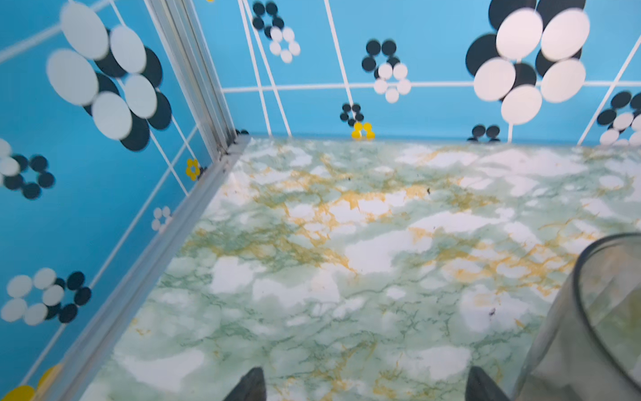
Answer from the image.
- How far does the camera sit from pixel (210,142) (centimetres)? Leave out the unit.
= 53.5
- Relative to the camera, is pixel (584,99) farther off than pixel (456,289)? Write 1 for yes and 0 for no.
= 1
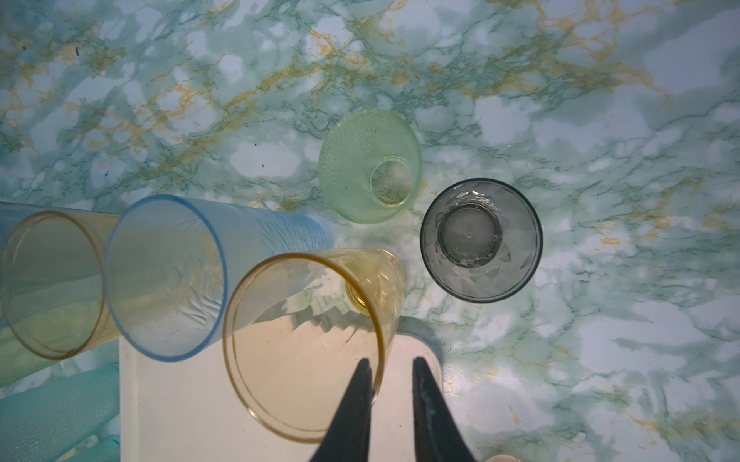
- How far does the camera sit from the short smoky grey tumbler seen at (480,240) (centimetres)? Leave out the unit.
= 23.0
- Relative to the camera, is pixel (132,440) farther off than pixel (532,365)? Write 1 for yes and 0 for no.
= 1
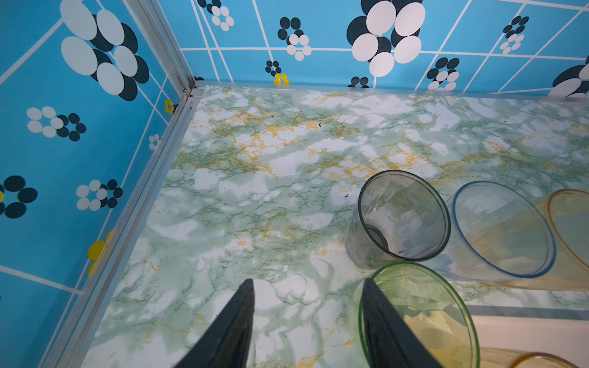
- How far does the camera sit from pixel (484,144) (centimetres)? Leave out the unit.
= 41.6
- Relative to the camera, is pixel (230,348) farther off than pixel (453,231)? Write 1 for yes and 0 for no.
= 0
